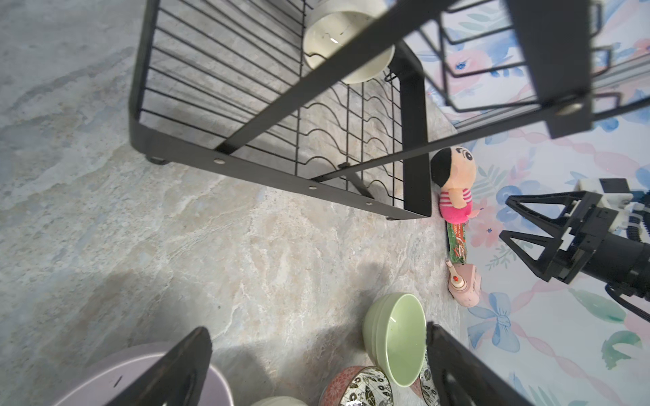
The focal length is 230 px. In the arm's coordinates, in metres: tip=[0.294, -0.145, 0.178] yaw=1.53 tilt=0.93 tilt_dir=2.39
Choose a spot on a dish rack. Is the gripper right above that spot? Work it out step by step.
Dish rack: at (233, 110)
Spot straight below the gripper: (207, 289)
Error right in the picture ≈ 0.010 m
Error up in the picture ≈ 0.176 m
Picture right, in the arm's axes = (cos(yaw), sin(yaw)) = (cos(1.53), sin(1.53)) = (0.041, 0.999)
Picture up, in the arm's axes = (-sin(yaw), cos(yaw)) = (-0.999, 0.041)
Move = error right × picture right + error up × picture up = 0.010 × (0.041, 0.999) + 0.176 × (-0.999, 0.041) = (-0.175, 0.017) m
Goal = tip + move = (0.294, -0.145) + (-0.175, 0.017) = (0.119, -0.128) m
Length of the move = √((-0.175)² + 0.017²) = 0.176 m
Lined up (within 0.02 m)? 0.176 ≥ 0.02, so no
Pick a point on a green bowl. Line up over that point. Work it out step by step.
Green bowl: at (384, 334)
Spot straight below the gripper: (207, 289)
Error right in the picture ≈ 0.204 m
Error up in the picture ≈ -0.066 m
Picture right, in the arm's axes = (cos(yaw), sin(yaw)) = (cos(1.53), sin(1.53)) = (0.041, 0.999)
Picture up, in the arm's axes = (-sin(yaw), cos(yaw)) = (-0.999, 0.041)
Move = error right × picture right + error up × picture up = 0.204 × (0.041, 0.999) + (-0.066) × (-0.999, 0.041) = (0.074, 0.201) m
Goal = tip + move = (0.294, -0.145) + (0.074, 0.201) = (0.368, 0.056) m
Length of the move = √(0.074² + 0.201²) = 0.214 m
Already lined up (within 0.02 m)? 0.214 ≥ 0.02, so no
